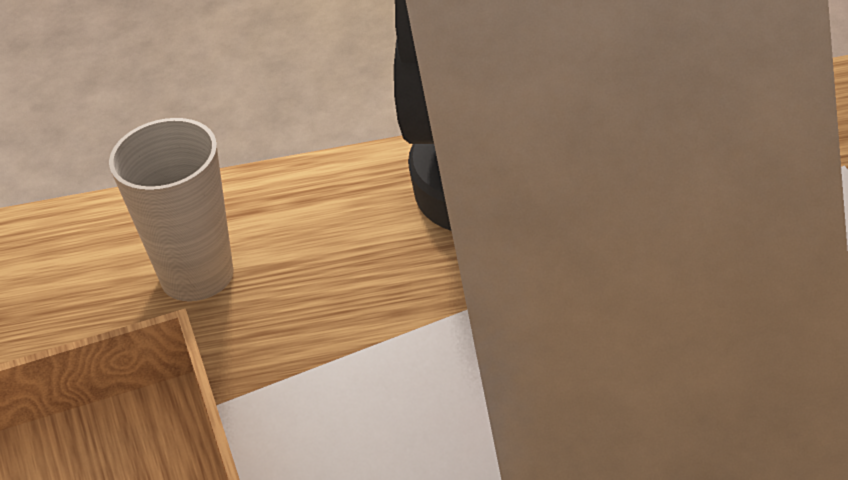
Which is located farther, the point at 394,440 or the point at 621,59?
the point at 394,440

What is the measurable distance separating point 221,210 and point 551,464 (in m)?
0.381

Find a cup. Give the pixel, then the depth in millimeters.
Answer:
[177,204], 1940 millimeters

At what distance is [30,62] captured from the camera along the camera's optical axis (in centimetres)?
382.4

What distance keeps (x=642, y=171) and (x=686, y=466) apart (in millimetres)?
231

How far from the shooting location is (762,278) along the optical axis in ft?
5.254

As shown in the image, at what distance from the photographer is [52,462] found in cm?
190.8

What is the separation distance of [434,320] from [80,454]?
0.255 m

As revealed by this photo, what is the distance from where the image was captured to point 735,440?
1687 mm

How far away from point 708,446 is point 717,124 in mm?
245

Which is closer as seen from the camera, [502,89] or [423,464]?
[502,89]

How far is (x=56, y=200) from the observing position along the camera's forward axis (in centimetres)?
211.7

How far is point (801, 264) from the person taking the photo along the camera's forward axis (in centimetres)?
159.4

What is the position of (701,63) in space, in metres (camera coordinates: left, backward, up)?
(-0.144, -1.501, 0.092)

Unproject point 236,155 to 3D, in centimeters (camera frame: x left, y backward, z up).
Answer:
(23.5, -361.1, 10.6)

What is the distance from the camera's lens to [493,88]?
1513 millimetres

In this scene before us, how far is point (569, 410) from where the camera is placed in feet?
5.484

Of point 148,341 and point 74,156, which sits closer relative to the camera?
point 148,341
